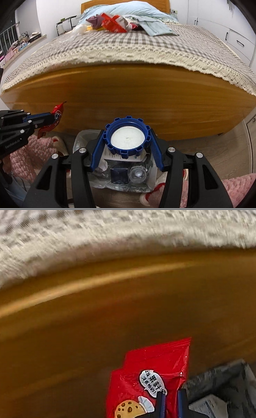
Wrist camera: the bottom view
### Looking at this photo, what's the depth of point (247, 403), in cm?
32.9 cm from the camera.

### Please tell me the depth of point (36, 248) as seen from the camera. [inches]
Depth: 4.8 in.

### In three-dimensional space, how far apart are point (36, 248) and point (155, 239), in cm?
About 7.8 cm.

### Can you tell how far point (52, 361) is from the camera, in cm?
It's about 16.2 cm away.

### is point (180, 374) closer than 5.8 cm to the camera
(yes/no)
No.

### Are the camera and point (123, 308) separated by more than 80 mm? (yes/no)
Yes.

